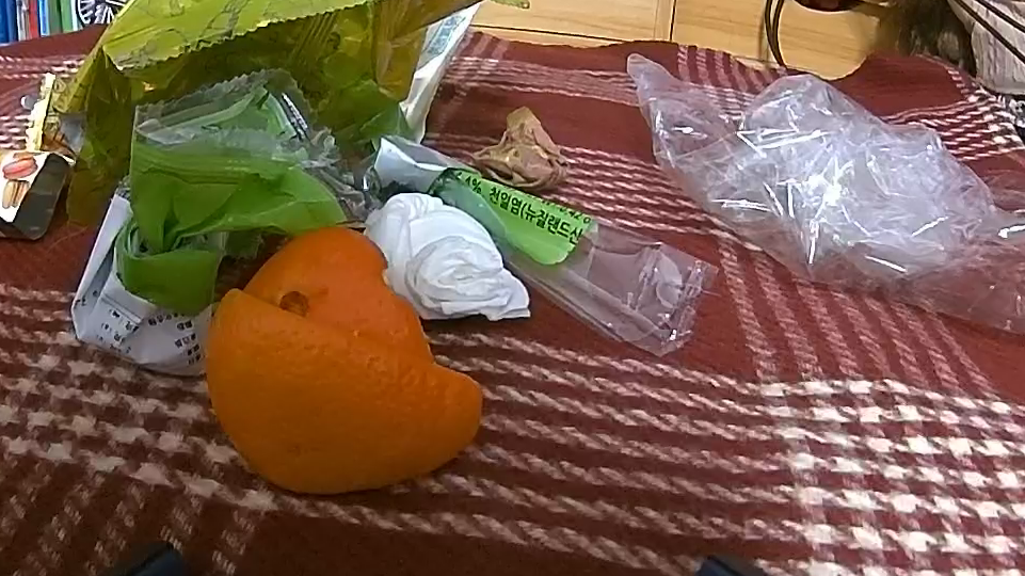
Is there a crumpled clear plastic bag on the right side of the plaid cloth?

Yes, a crumpled clear plastic bag lies on the right.

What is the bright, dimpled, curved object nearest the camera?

It is a piece of orange peel.

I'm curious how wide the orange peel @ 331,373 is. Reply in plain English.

To grasp the orange peel @ 331,373, the gripper must open about 1.9 inches.

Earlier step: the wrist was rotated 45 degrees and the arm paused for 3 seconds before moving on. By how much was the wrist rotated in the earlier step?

45 degrees

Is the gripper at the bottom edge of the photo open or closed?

It is open.

